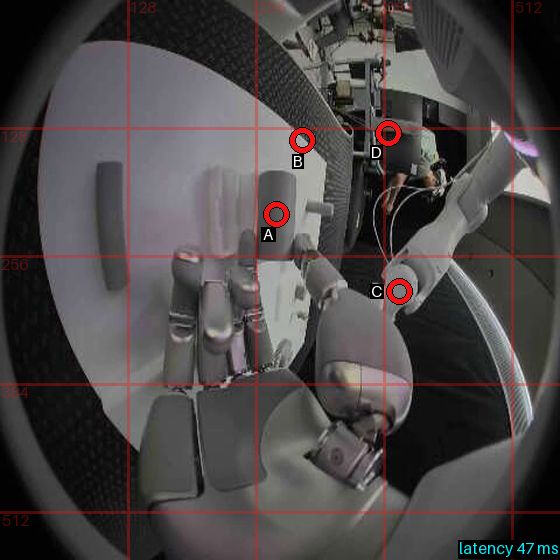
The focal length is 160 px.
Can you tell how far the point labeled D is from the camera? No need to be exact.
The estimated depth of the point labeled D from the camera is 76 cm.
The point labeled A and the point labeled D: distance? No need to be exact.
As the crow flies, the point labeled A to the point labeled D is 128 cm.
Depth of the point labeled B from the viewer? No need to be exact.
The range from the camera to the point labeled B is 19 cm.
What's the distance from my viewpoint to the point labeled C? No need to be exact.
The photo places the point labeled C at a depth of 30 cm.
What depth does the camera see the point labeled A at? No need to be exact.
Looking through the camera, the point labeled A is about 13 cm away.
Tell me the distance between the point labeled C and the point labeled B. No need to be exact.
As the crow flies, the point labeled C to the point labeled B is 33 cm.
